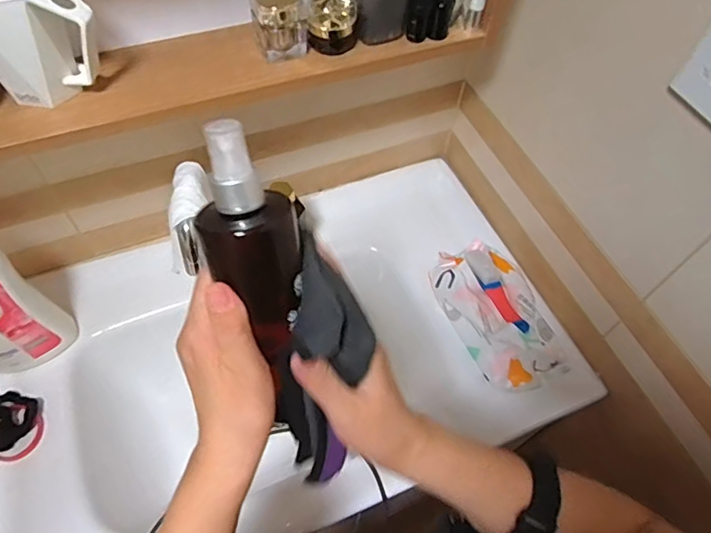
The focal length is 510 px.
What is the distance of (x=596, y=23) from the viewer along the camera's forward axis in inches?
20.40

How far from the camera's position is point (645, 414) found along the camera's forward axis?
652 mm

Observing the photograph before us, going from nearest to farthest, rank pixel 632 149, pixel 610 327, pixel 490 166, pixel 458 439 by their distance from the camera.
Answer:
pixel 458 439, pixel 632 149, pixel 610 327, pixel 490 166

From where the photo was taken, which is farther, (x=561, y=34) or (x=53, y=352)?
(x=53, y=352)

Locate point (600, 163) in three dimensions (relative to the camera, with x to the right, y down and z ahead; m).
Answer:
(0.275, -0.116, 0.579)

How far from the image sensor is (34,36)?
1.341 ft

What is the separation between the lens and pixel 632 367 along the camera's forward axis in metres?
0.630

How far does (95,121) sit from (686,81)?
524mm

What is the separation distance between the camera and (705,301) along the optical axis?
19.86 inches

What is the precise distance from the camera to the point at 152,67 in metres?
0.509

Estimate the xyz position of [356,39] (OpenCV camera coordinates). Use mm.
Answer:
(1, -234, 531)

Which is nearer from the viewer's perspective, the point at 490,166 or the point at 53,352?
the point at 53,352

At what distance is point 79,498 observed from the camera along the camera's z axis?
61.9 cm

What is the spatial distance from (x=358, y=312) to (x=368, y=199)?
54.5 cm

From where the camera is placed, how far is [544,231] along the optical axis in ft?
2.334

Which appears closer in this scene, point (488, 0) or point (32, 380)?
point (488, 0)

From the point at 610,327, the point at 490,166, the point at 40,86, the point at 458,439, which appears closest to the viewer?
the point at 458,439

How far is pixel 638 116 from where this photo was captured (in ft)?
1.681

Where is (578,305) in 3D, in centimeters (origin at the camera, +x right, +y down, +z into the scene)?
(30.2, 5.3, 69.6)

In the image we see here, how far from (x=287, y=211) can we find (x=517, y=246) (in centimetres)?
57.6

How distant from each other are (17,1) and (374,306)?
0.564 meters

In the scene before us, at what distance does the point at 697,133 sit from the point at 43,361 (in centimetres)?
78.7

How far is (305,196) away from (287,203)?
53.9 centimetres
